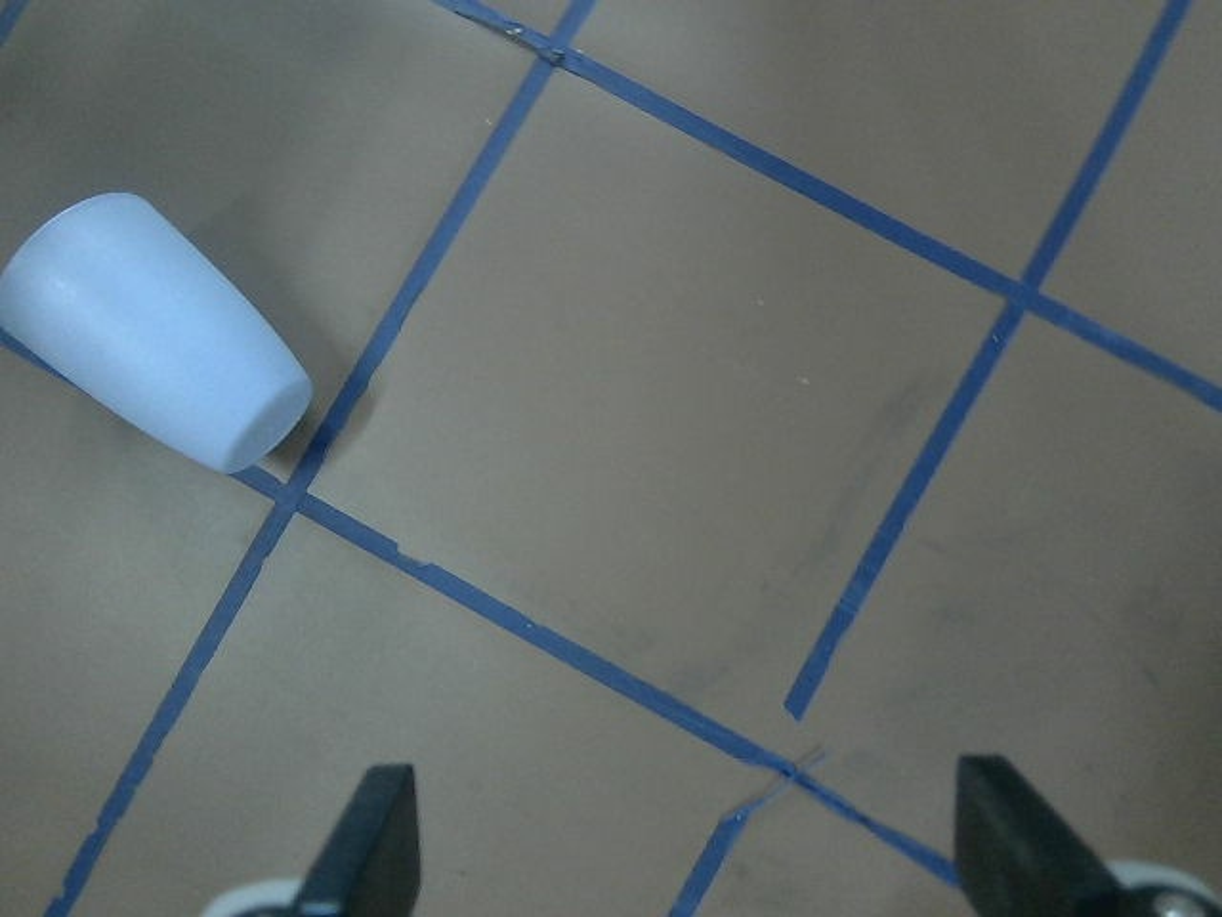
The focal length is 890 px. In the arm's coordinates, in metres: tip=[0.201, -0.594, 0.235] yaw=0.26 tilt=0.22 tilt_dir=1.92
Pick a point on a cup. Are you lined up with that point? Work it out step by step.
Cup: pixel (107, 291)
Where the gripper would land: (659, 654)
Error right in the image ≈ -0.208 m
Error up in the image ≈ 0.147 m
Image right, in the arm's axes = (cos(yaw), sin(yaw)) = (cos(0.26), sin(0.26)) = (0.966, 0.257)
Image up, in the arm's axes = (-sin(yaw), cos(yaw)) = (-0.257, 0.966)
Move = error right * image right + error up * image up = -0.208 * (0.966, 0.257) + 0.147 * (-0.257, 0.966) = (-0.239, 0.089) m
New position = tip + move = (0.201, -0.594) + (-0.239, 0.089) = (-0.038, -0.505) m
Distance to move = sqrt((-0.239)^2 + 0.089^2) = 0.255 m
Lined up (within 0.02 m)? 0.255 >= 0.02, so no
